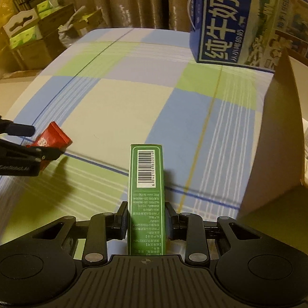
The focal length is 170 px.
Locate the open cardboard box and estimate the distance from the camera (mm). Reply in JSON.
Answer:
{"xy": [288, 142], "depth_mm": 117}

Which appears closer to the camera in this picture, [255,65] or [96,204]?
[96,204]

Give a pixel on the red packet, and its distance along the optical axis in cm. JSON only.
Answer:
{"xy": [56, 138], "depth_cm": 23.4}

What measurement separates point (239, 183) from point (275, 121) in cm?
9.1

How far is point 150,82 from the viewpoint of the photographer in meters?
0.307

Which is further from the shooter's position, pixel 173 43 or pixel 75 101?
pixel 173 43

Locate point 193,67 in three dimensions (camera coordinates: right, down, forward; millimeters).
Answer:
(83, -179, 330)

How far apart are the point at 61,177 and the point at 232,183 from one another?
0.744 feet

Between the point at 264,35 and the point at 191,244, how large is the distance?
39.8 cm

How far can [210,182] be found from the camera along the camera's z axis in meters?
0.208

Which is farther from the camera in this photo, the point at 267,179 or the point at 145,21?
the point at 145,21

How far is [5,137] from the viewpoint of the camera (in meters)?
0.267

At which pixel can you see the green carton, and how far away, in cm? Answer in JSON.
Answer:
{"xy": [146, 190], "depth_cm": 13.3}

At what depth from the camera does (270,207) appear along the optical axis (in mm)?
117

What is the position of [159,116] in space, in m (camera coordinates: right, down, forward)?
(0.008, -0.056, 0.264)

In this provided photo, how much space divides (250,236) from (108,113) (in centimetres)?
25.8

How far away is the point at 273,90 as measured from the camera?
220mm

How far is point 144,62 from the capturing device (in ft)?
1.136

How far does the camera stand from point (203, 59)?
1.079 feet

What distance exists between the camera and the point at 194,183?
0.686ft
